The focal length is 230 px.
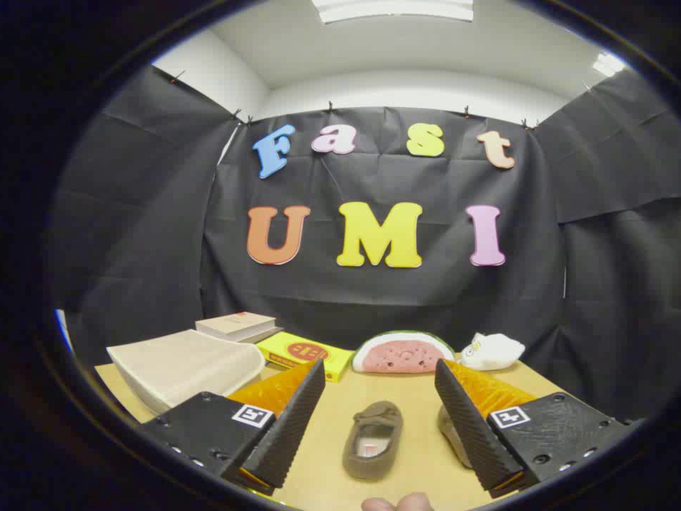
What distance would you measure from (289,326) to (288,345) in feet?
1.119

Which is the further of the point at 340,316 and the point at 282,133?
the point at 282,133

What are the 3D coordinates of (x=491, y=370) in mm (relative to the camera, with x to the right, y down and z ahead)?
(432, 410, 493)

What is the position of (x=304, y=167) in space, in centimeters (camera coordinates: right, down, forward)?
(-20.2, -50.5, 108.0)

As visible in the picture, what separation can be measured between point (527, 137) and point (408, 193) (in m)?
0.888

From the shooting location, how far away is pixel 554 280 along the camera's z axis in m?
0.692

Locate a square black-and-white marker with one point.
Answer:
[252, 416]

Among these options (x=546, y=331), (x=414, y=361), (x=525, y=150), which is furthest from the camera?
(x=525, y=150)

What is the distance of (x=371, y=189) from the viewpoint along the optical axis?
3.221 feet

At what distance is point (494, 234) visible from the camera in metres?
0.823

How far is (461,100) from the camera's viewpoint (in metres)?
0.945

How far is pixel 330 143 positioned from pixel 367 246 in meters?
0.661

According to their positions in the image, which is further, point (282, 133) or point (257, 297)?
point (282, 133)

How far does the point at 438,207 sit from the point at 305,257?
63.7 cm

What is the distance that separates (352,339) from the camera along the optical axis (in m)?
0.907

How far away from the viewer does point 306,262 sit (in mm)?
1003

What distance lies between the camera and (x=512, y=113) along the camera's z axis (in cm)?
85.1

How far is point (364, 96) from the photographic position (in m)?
1.100
